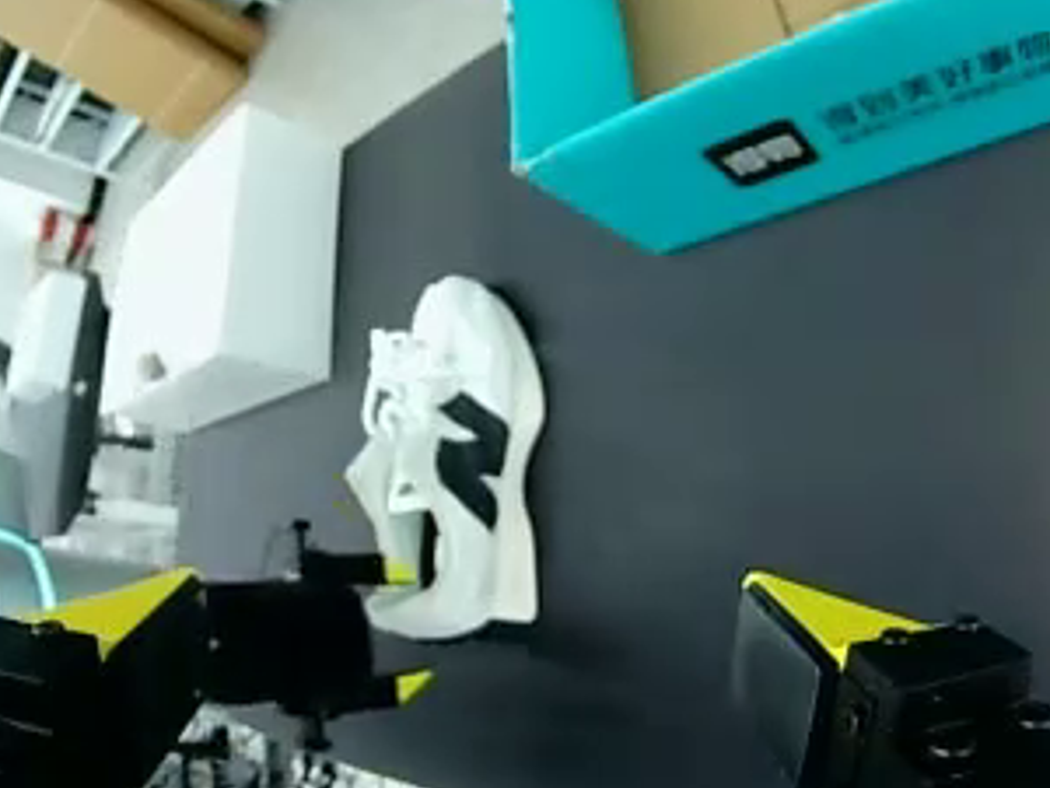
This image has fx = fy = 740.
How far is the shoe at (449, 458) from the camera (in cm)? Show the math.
Real size ≈ 12.6 cm
Opposite edges: (359, 455), (527, 461)
Size in pixels = √((527 − 359)² + (461 − 455)²) = 168 px
Depth = focal length × real size ÷ size in pixels = 740 × 12.6 ÷ 168 = 55.5 cm
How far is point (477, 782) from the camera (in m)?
0.515
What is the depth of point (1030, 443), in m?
0.316
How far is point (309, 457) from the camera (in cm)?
78.6
